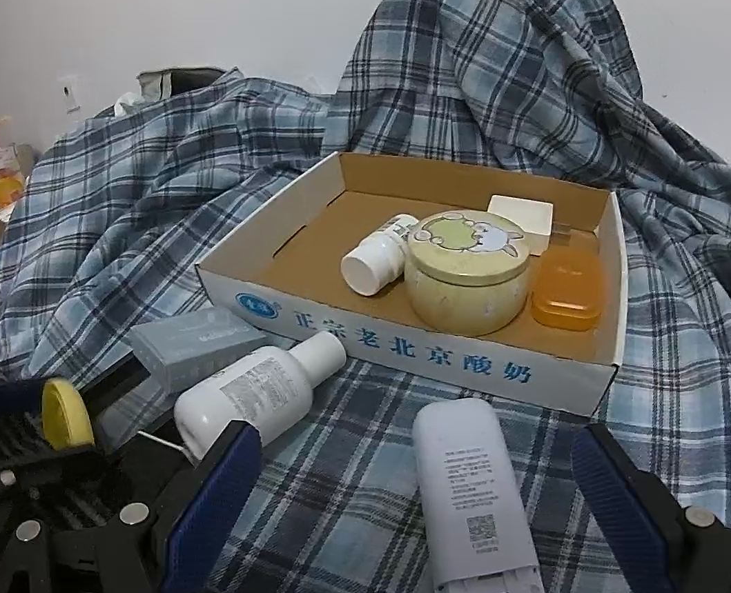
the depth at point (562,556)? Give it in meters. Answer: Depth: 0.134 meters.
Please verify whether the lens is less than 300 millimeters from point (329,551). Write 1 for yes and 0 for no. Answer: 1
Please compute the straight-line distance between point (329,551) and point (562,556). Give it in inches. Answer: About 3.8 inches, straight-line.
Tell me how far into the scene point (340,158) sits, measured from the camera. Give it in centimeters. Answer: About 36.8 centimeters.
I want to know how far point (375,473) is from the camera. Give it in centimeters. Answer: 17.9 centimeters.
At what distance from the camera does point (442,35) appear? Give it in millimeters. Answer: Roughly 300 millimeters from the viewpoint.
